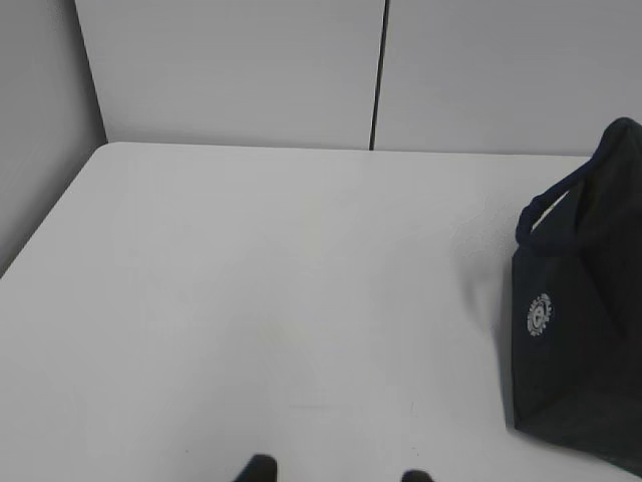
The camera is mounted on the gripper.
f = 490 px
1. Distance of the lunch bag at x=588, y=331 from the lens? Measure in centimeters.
21 cm
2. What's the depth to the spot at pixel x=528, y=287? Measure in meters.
0.28 m
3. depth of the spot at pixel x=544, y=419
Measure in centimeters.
23 cm
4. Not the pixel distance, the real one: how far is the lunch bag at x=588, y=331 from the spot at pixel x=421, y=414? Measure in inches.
3 in
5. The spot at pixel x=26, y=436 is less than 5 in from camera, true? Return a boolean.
false
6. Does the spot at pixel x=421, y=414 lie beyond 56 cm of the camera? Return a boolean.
false
